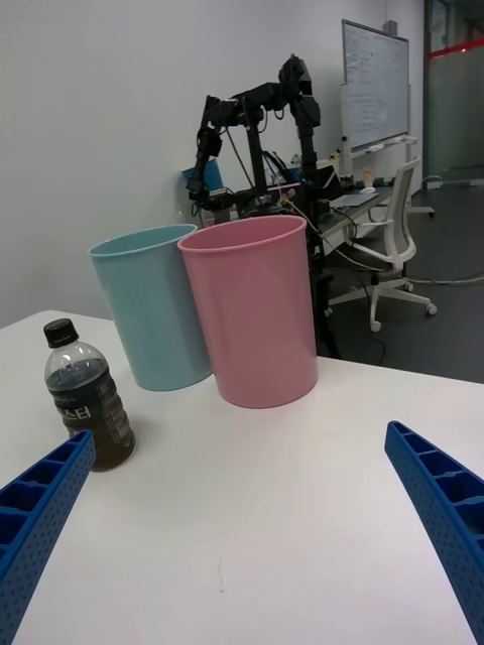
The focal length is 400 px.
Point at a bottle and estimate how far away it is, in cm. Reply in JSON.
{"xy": [87, 396], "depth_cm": 42.8}
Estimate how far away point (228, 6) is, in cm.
225.3
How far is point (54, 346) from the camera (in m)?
0.42
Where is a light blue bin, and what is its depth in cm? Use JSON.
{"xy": [151, 305], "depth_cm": 54.8}
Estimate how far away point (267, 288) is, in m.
0.45
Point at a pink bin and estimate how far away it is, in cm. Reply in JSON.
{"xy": [256, 307], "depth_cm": 46.3}
